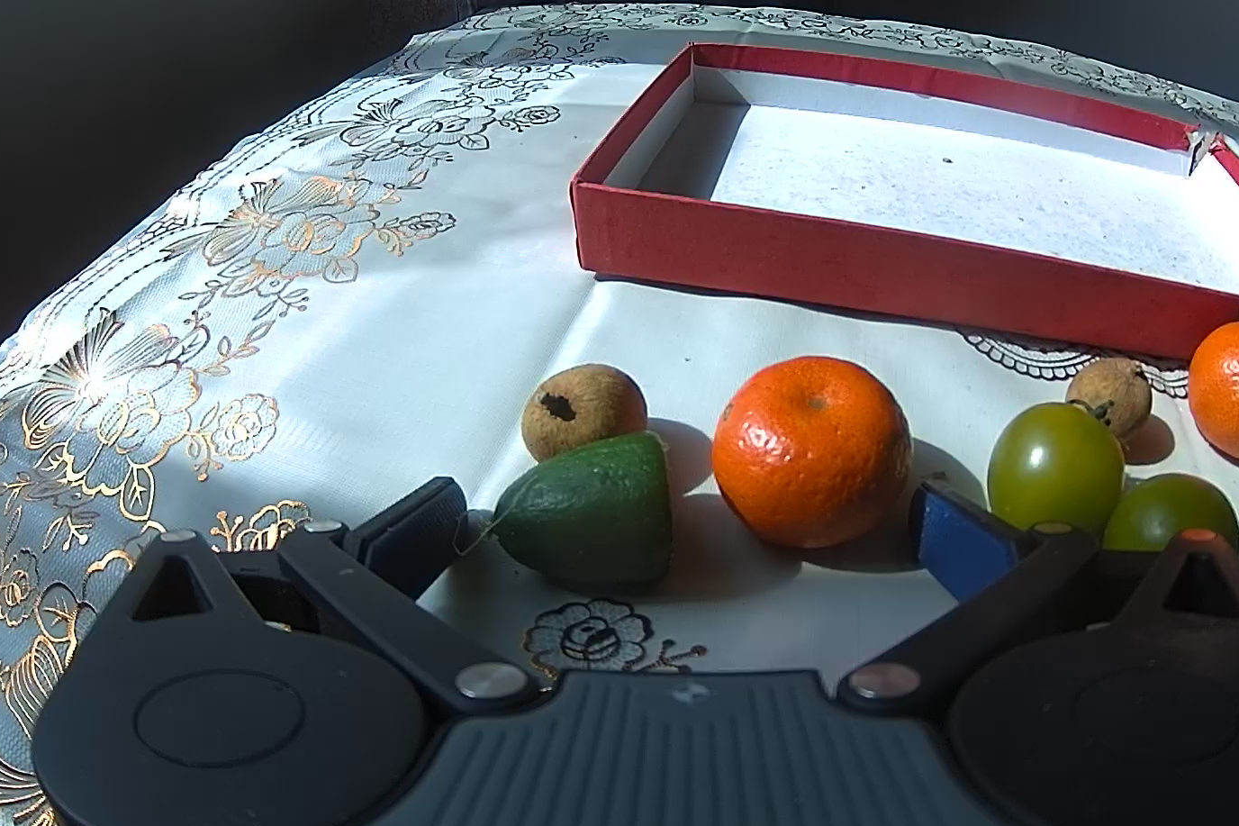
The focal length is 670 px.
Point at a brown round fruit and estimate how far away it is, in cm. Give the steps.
Pixel: (583, 411)
Edge pixels: (520, 426), (639, 388)
Span in the image = √((639 − 520)² + (426 − 388)²) = 125 px
Actual span ≈ 2.9 cm
Depth = focal length × actual span / span in the image = 670 × 2.9 / 125 = 15.5 cm
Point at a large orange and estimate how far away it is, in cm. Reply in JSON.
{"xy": [811, 451], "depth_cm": 13.2}
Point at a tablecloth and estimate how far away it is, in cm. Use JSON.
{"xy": [366, 331], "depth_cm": 20.6}
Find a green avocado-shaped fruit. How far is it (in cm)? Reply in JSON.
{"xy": [592, 521], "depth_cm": 12.6}
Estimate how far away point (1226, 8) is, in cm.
87.7
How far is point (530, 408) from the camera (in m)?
0.154
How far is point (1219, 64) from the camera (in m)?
0.942
